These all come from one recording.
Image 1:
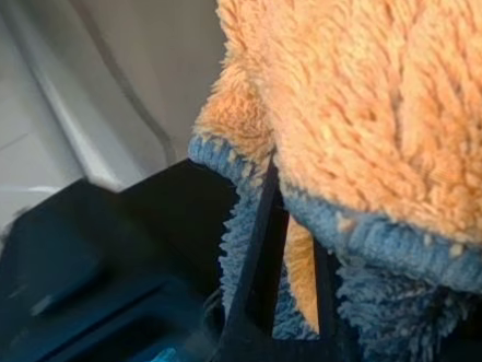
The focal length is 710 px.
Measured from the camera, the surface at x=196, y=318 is 27.1 cm away.
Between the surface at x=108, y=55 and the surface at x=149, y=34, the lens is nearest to the surface at x=149, y=34.
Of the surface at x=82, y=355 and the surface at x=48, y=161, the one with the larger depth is the surface at x=48, y=161.
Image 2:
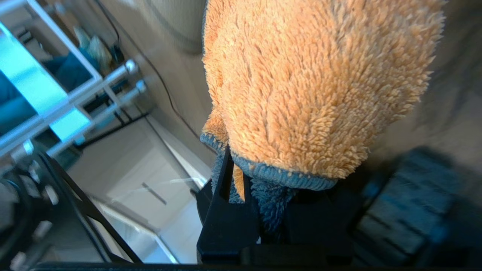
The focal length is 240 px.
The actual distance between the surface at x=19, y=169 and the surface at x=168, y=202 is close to 207.7 cm.
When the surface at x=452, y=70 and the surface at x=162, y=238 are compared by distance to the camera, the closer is the surface at x=452, y=70.
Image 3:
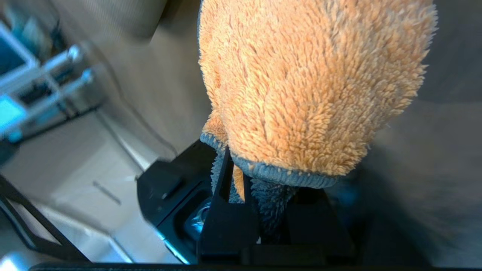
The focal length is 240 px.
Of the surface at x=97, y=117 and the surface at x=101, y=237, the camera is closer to the surface at x=97, y=117.
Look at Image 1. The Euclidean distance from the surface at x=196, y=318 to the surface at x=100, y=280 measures 4.1 cm.
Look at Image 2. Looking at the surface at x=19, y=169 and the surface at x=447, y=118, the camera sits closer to the surface at x=447, y=118.
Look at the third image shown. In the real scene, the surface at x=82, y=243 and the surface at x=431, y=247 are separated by 245.0 cm, point to point.
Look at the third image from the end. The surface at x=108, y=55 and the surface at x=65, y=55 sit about 45.6 cm from each other.
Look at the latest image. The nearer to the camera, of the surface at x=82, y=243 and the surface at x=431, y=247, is the surface at x=431, y=247.
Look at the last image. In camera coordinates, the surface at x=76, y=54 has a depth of 101.7 cm.
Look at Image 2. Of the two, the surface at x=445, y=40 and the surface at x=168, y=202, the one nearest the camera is the surface at x=445, y=40.
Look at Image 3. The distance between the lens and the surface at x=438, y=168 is 25.9 cm.
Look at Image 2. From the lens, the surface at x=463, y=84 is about 20.2 cm away.
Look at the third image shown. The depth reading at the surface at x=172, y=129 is 85.2 cm.
